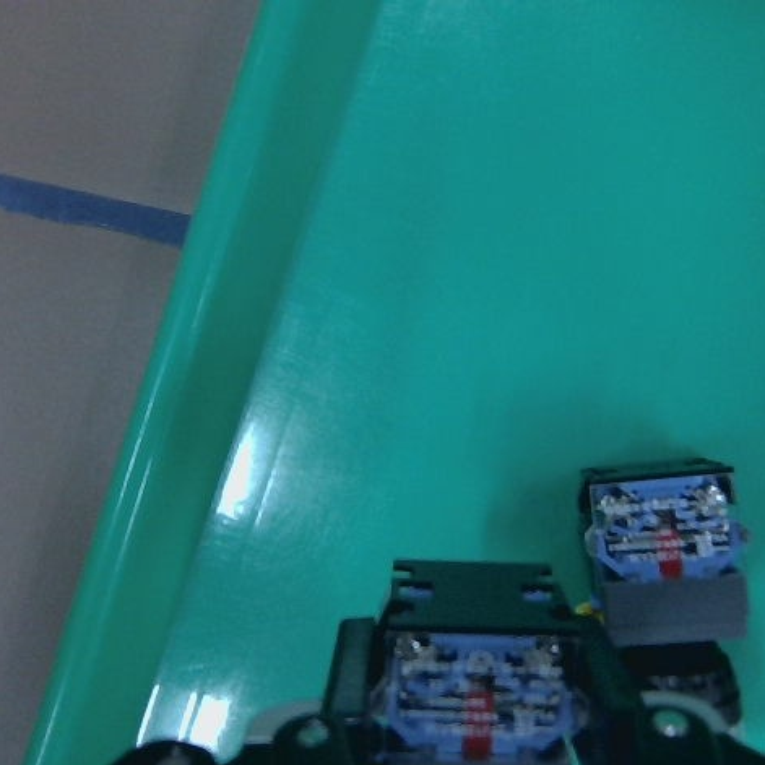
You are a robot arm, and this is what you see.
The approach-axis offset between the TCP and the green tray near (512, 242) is 5 centimeters.
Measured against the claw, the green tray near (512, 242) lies right.
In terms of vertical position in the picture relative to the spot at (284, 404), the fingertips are further down.
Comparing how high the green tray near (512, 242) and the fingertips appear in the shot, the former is higher.
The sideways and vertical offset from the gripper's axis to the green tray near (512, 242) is 1 centimeter right and 9 centimeters up.
